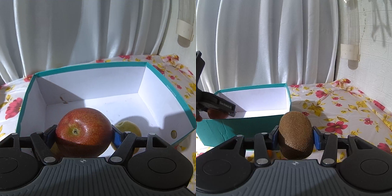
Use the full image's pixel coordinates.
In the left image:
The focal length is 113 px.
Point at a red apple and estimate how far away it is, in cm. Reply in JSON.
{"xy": [83, 131], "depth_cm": 10.3}
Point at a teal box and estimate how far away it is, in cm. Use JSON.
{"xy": [170, 93], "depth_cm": 18.4}
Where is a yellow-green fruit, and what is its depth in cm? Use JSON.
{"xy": [127, 128], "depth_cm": 17.9}
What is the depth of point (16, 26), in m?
0.25
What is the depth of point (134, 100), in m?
0.30
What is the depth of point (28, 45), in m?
0.31
